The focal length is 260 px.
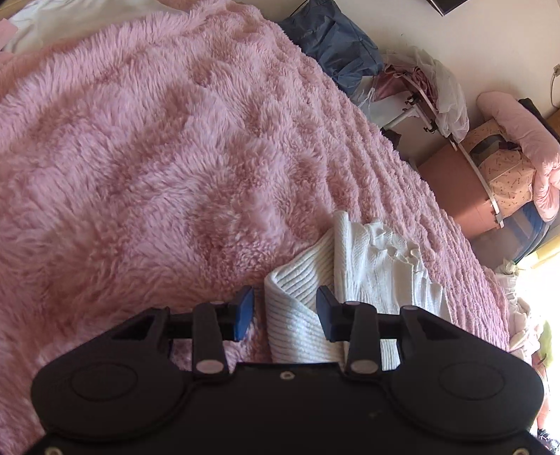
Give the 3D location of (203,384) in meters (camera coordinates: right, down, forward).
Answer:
(-0.019, 0.038, 0.054)

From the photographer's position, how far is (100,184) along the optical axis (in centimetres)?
11.9

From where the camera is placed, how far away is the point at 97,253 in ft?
0.349

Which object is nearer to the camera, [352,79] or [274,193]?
[274,193]

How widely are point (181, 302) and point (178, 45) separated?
247 mm

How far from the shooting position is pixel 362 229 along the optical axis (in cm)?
30.2

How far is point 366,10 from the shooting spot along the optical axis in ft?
3.212

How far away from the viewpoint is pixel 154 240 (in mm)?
131

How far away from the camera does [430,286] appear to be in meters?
0.391

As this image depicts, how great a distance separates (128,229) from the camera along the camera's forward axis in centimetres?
12.3

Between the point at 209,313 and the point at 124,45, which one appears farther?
the point at 124,45

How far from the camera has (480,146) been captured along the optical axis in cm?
117.7

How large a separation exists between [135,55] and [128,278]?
0.184m

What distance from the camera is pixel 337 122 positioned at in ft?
1.558

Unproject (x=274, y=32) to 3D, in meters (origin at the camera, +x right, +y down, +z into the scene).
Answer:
(-0.017, -0.414, 0.449)

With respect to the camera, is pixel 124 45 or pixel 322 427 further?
pixel 124 45

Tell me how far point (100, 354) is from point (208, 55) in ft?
0.955

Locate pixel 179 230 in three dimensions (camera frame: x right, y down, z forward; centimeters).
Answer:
(-5.9, 0.2, 14.6)

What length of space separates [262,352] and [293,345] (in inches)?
0.88

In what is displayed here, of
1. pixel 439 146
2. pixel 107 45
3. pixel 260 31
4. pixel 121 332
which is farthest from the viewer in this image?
pixel 439 146

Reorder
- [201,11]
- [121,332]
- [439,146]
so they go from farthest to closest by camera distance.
[439,146] → [201,11] → [121,332]

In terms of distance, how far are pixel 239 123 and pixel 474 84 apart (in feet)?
5.844

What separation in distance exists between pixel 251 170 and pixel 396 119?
138.9 cm
